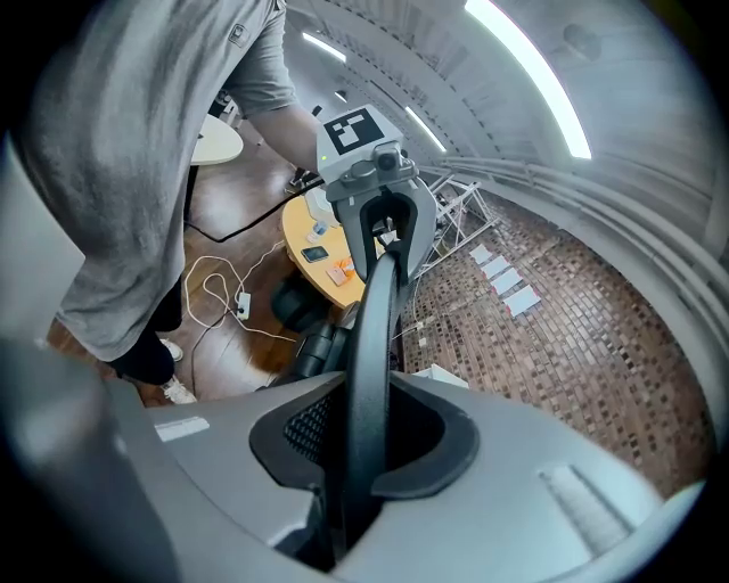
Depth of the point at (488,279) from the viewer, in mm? I'd say 1617 mm.
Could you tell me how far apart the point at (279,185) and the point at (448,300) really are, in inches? Roughly 112.5 in.
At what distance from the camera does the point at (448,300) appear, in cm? About 191.5 cm.
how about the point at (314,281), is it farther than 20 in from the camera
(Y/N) Y
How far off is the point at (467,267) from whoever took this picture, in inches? Close to 76.8 in.
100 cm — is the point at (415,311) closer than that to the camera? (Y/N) N
